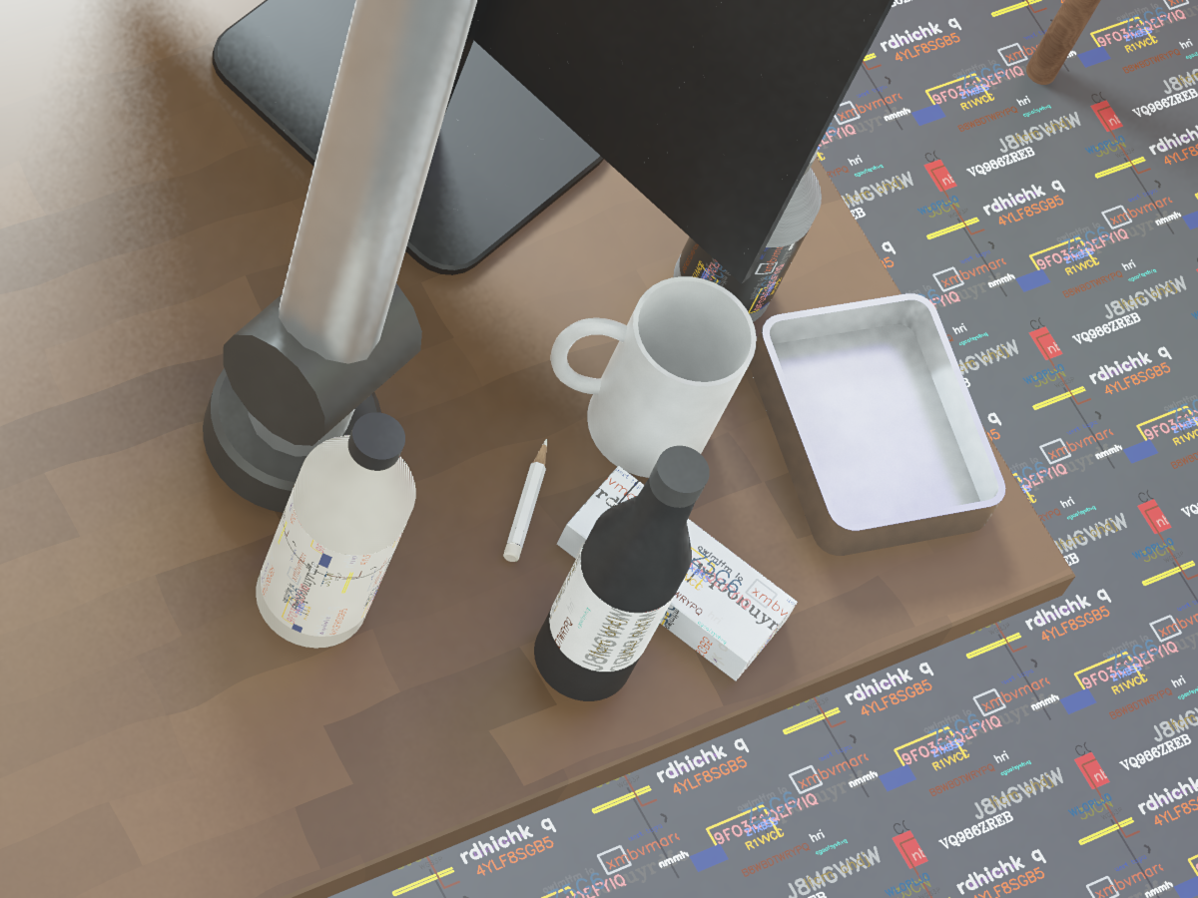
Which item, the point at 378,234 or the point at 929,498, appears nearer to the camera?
the point at 378,234

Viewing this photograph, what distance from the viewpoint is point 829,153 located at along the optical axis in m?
4.089

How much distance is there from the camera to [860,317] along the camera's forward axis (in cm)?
288.6

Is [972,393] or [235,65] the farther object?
[972,393]

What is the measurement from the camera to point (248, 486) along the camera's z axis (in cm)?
272.0

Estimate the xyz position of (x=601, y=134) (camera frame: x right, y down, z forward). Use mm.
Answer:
(2, -190, 2779)

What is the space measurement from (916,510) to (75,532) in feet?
1.720

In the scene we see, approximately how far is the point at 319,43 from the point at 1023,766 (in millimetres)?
1187

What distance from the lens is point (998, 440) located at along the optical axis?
3.983 m

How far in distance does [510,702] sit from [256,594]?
0.534ft

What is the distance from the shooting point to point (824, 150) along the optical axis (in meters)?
4.089

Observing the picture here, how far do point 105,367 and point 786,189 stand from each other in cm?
42.3

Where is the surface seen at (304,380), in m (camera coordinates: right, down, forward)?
(-0.167, -0.039, 2.619)

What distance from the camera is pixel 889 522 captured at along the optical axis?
280.1 centimetres

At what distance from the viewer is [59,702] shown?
8.667ft

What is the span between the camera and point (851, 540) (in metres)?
2.803

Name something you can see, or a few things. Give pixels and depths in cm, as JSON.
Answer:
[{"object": "tray", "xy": [876, 424], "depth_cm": 287.0}, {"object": "mug", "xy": [663, 370], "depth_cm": 271.9}]
